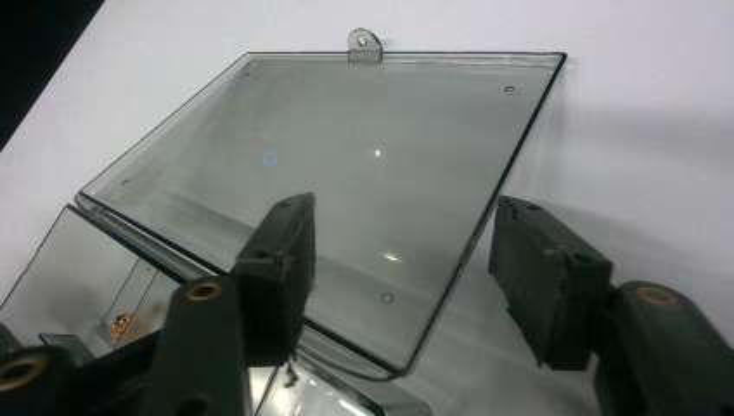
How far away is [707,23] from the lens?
12.1 centimetres

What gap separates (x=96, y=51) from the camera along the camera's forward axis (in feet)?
1.235

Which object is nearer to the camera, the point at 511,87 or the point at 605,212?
the point at 605,212

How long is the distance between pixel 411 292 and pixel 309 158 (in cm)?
8.4

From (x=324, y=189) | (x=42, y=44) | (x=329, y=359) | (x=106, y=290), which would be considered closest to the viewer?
(x=329, y=359)

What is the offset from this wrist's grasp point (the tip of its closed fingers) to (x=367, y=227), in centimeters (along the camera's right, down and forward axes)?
(-0.8, 0.1, 3.6)

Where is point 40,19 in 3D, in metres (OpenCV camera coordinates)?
(-0.382, -0.220, 0.440)

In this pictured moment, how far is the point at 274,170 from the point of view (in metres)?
0.185

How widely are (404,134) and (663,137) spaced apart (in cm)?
8.8

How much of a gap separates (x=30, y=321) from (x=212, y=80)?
0.165m

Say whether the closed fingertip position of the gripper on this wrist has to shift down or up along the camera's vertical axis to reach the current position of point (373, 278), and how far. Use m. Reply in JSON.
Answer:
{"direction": "down", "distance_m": 0.019}

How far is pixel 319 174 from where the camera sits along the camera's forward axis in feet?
0.562

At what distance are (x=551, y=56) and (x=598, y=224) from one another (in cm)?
6.9

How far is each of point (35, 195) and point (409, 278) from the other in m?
0.339

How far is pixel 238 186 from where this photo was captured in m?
0.193

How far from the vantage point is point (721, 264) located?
0.315 feet

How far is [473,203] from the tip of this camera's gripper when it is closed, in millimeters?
36

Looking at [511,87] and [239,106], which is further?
[239,106]

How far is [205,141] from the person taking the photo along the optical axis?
223 millimetres

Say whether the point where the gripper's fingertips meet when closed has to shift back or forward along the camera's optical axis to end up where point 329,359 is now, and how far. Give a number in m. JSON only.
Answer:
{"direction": "back", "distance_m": 0.035}

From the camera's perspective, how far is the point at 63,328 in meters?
0.183

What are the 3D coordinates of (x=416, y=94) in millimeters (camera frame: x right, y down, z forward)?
(22, -49, 164)

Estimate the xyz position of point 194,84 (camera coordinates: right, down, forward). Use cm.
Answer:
(-11.8, -8.5, 25.9)

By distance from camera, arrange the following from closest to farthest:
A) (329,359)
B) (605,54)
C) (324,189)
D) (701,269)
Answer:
(329,359) < (701,269) < (605,54) < (324,189)

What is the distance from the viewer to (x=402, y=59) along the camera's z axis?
176 millimetres

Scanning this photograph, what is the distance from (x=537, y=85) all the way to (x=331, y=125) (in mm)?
91

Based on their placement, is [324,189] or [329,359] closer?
[329,359]
